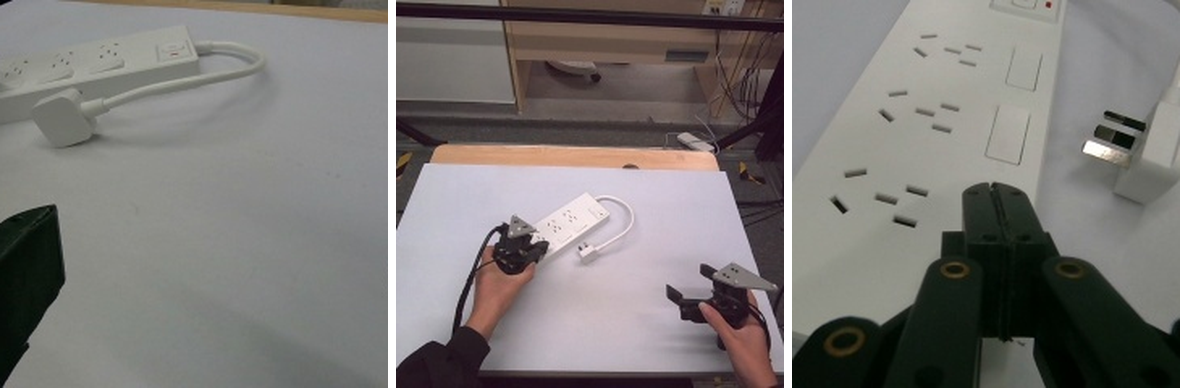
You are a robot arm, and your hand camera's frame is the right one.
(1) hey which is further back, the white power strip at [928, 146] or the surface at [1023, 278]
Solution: white power strip at [928, 146]
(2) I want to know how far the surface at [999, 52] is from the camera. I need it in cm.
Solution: 17.2
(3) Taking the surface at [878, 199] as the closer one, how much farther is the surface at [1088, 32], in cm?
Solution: 11.7
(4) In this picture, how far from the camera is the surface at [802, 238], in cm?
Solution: 10.6
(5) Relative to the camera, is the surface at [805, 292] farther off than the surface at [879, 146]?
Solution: No
